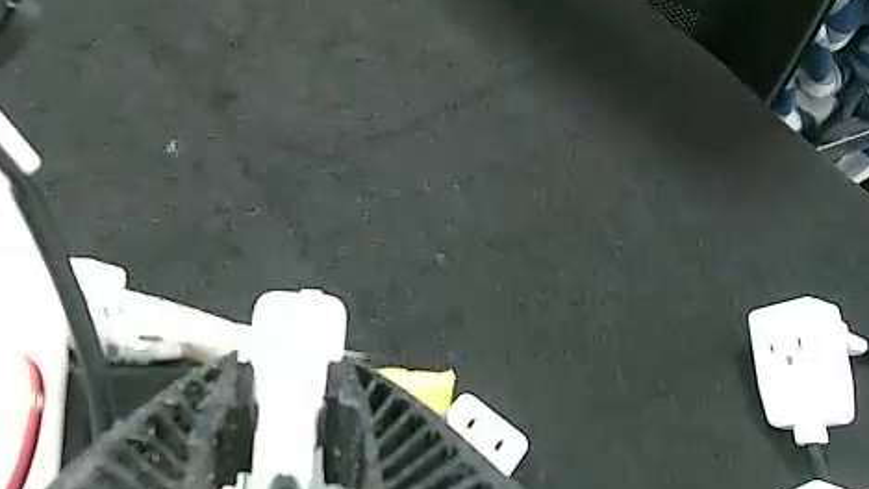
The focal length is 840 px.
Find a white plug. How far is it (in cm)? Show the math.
Position in the image: (803, 339)
Opposite edges: (801, 299), (824, 442)
Size in the image = √((824 − 801)² + (442 − 299)²) = 145 px
Real size ≈ 5.5 cm
Depth = focal length × real size / size in the image = 840 × 5.5 / 145 = 31.9 cm
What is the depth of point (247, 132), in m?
0.356
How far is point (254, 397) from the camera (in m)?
0.128
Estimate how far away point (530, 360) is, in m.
0.319
